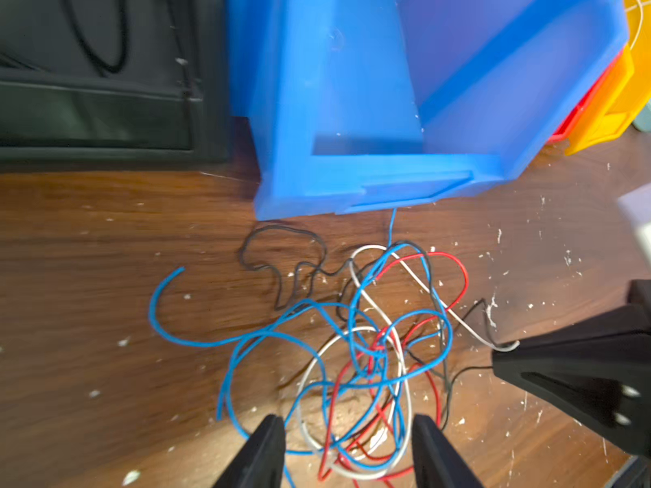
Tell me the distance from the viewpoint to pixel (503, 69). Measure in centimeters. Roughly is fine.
15 cm
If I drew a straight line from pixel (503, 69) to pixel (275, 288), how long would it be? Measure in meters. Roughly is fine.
0.17 m
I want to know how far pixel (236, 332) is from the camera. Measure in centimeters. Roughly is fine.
14 cm
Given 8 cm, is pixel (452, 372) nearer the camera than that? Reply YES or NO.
NO
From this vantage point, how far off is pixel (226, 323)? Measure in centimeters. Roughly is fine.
14 cm
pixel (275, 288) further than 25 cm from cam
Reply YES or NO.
NO
